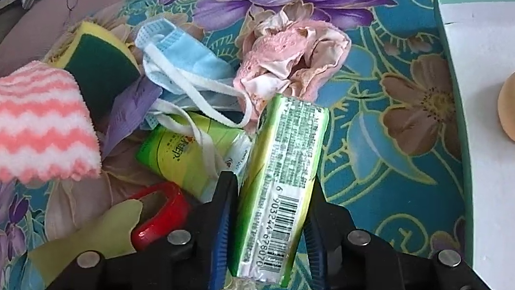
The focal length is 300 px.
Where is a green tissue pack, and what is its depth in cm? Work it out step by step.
Position in the image: (277, 187)
Opposite edges: (243, 182), (309, 198)
Apparent size = sqrt((309 - 243)^2 + (198 - 182)^2) = 68 px
Actual size ≈ 2.2 cm
Distance = focal length * actual size / apparent size = 300 * 2.2 / 68 = 9.7 cm
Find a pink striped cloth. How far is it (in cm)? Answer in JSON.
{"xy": [27, 125], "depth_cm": 10.4}
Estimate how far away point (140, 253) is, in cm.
7.0
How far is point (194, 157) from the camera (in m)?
0.161
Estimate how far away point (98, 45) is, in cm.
20.6
